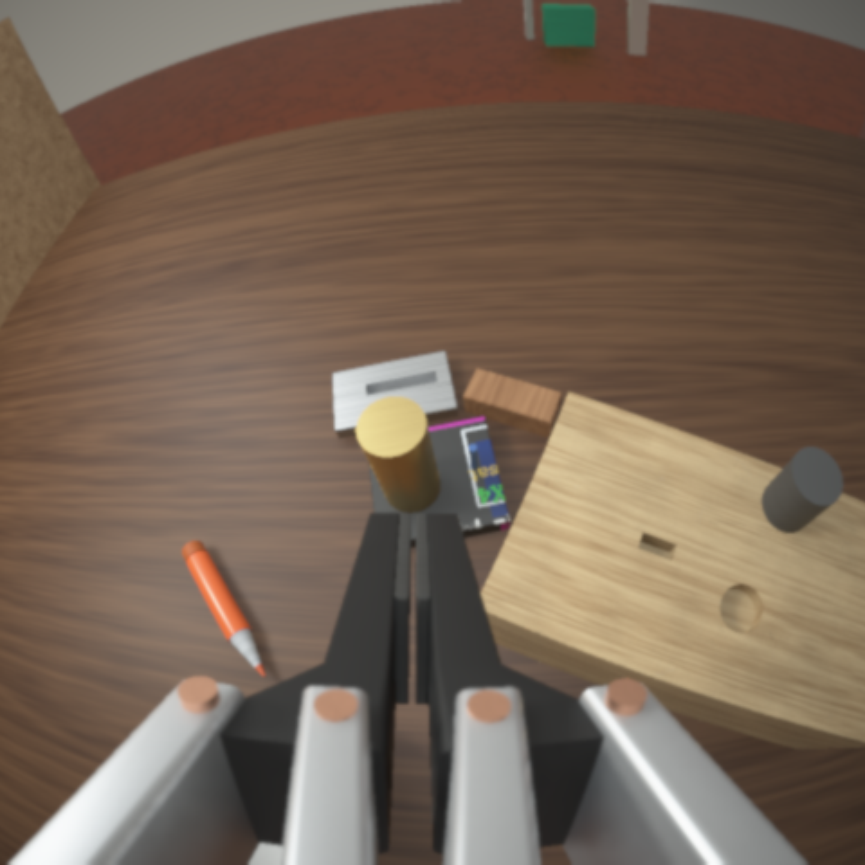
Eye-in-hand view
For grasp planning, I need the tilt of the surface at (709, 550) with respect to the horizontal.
0 degrees

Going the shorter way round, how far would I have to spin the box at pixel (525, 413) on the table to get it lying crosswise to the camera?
24 degrees

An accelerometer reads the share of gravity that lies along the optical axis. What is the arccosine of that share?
32 degrees

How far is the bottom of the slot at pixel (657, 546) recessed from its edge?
0.4 inches

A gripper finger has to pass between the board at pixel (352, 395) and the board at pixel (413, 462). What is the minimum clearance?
0.5 inches

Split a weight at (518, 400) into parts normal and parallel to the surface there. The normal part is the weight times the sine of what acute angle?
89 degrees

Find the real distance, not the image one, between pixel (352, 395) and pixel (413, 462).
4.3 inches

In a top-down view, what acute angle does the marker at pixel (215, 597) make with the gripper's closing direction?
52 degrees

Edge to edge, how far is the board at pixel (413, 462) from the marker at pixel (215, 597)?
3.3 inches

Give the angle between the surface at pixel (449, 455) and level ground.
0 degrees

